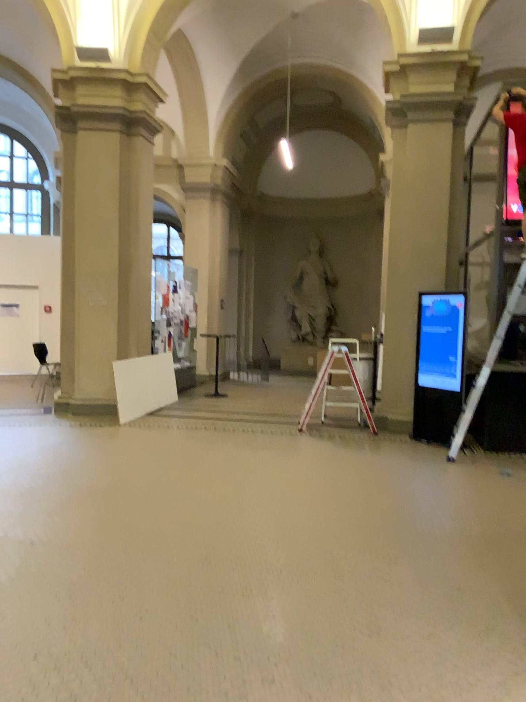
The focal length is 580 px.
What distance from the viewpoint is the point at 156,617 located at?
282 centimetres

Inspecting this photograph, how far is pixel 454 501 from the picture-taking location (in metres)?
4.69

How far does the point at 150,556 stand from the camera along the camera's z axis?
350cm

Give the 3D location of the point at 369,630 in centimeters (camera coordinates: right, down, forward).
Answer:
(50, 133, 276)

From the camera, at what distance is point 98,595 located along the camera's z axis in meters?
3.02

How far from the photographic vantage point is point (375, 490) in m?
4.94

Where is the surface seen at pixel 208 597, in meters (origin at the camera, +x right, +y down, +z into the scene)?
(-0.29, 1.29, 3.03)

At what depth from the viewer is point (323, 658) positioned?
2537 millimetres

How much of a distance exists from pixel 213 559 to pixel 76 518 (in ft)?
3.81

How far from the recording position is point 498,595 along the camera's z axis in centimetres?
316

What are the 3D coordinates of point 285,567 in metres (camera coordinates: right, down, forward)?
(0.12, 1.28, 3.41)

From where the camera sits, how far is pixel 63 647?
2.56 m

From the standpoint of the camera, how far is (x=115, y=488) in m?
4.73

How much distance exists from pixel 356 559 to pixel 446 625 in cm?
80
